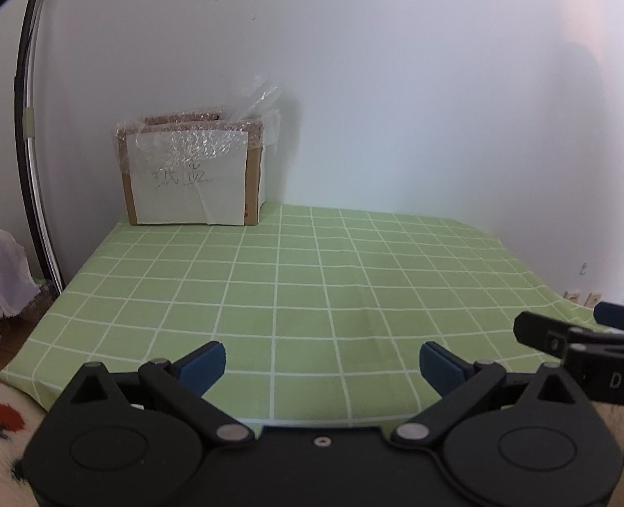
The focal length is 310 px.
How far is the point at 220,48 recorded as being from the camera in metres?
0.41

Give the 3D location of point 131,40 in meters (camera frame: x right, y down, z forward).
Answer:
(-0.316, -0.368, 0.363)

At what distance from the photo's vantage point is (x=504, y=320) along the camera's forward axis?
0.31 m

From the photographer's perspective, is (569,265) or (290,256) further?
(569,265)

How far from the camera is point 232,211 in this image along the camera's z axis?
1.467 ft

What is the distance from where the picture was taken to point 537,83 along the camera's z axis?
1.494 feet

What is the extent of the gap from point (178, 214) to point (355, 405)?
369mm

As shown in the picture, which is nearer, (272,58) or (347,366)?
(347,366)

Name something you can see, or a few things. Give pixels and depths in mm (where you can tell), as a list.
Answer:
- green checked cloth (298,279): 355 mm
- dark curved pole (28,147)
- cardboard box (191,176): 402 mm

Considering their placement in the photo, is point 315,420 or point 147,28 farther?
point 147,28

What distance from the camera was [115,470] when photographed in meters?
0.04

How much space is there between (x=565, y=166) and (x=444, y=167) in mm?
363

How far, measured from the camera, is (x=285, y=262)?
1.270 feet

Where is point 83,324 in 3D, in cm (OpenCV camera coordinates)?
(-23.0, 6.9, 23.8)

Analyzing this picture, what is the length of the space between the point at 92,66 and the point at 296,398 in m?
0.61

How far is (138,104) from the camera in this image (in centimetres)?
42.3

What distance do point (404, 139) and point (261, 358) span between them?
0.45 m

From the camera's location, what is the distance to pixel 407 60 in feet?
1.46
